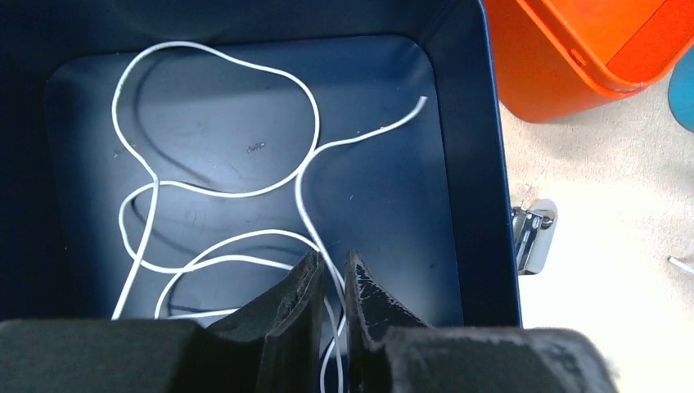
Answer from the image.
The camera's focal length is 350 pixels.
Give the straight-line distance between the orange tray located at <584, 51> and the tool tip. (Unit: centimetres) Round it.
~13 cm
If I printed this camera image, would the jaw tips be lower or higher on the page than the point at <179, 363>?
higher
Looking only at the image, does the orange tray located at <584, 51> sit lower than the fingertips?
no
